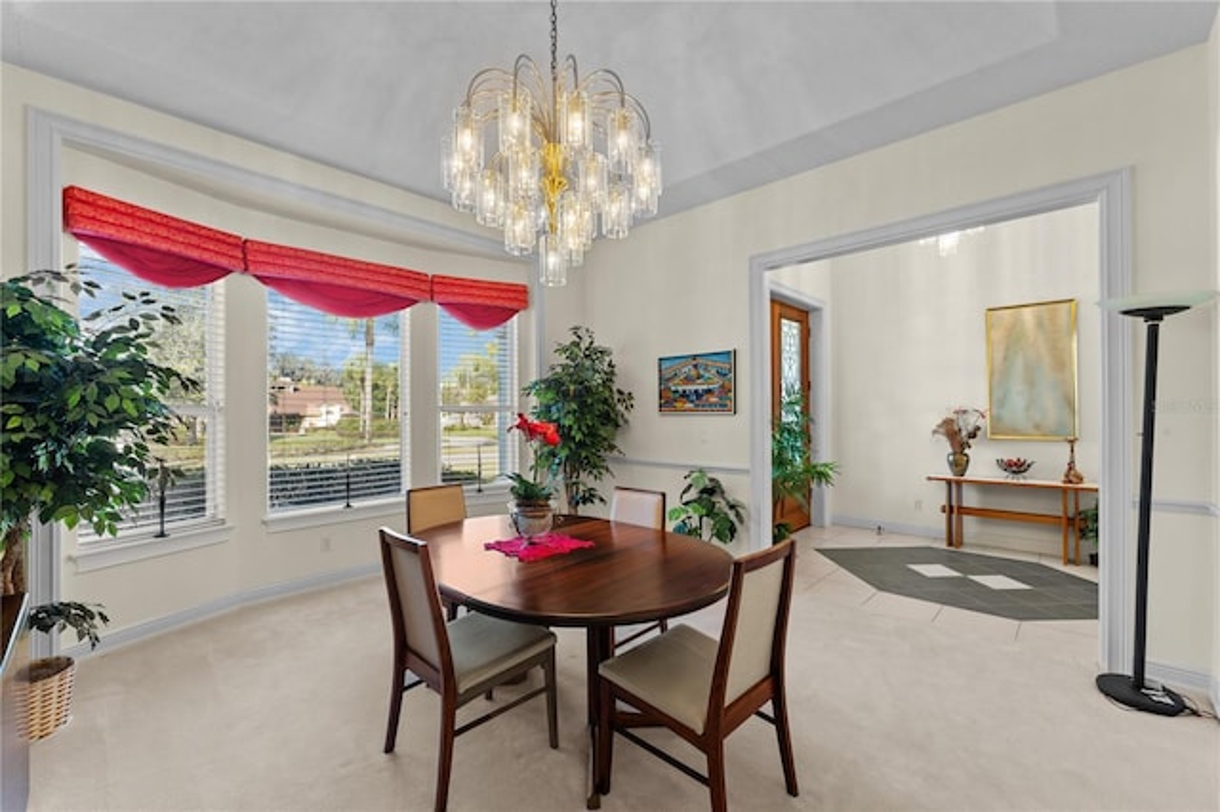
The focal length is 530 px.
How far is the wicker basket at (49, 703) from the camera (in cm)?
210.2
